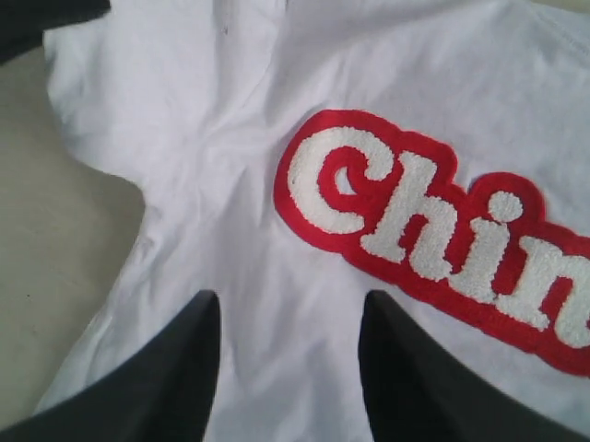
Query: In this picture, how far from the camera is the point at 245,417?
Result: ~25.1 centimetres
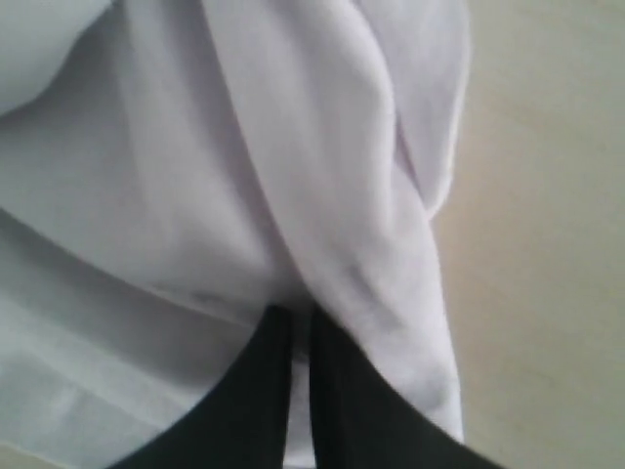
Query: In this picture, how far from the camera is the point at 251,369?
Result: ~8.6 centimetres
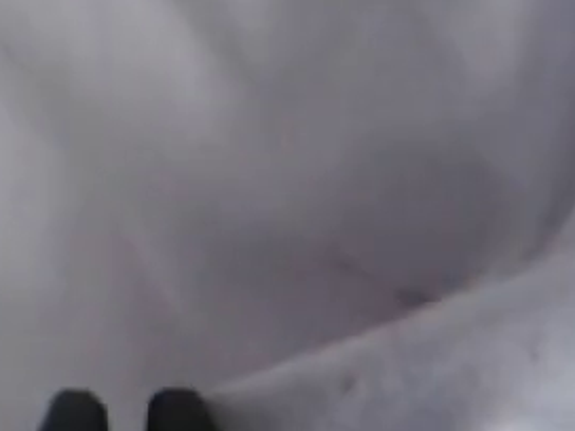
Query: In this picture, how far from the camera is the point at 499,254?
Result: ~14.1 centimetres
